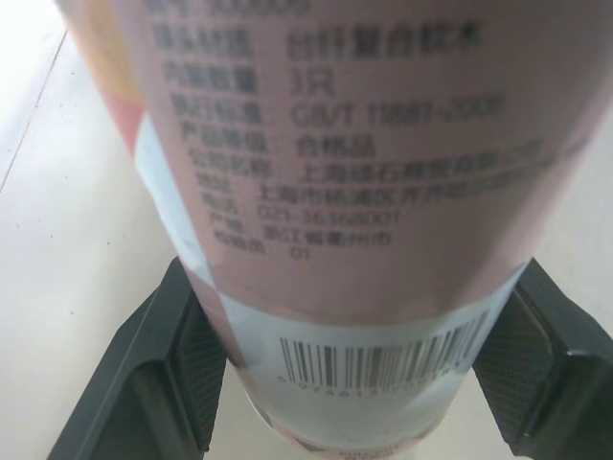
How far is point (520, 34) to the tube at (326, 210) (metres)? 0.027 m
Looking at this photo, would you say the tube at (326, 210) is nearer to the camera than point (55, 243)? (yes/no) yes
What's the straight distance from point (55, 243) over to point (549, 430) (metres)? 0.168 m
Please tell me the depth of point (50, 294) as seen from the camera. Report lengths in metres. 0.140 m
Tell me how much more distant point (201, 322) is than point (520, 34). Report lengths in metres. 0.028 m
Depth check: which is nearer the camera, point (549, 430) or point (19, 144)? point (549, 430)
